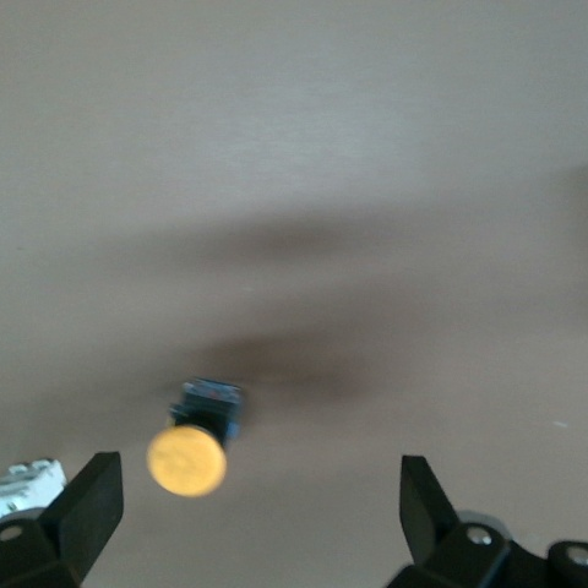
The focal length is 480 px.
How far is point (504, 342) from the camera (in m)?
0.317
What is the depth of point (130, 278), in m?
0.304
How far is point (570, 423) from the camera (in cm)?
33.0
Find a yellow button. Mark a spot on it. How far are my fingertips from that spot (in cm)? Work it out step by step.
Where the fingertips would meet: at (265, 468), depth ≈ 16.4 cm
Yellow button: at (186, 458), depth ≈ 24.7 cm
Ahead = object depth - fingertip depth = 24.7 - 16.4 = 8.3 cm
Right of the fingertips ≈ -4.7 cm
Down from the fingertips ≈ 2.5 cm
Straight-line distance = √(ahead² + right² + down²) = √(8.3² + (-4.7)² + 2.5²) = 9.9 cm
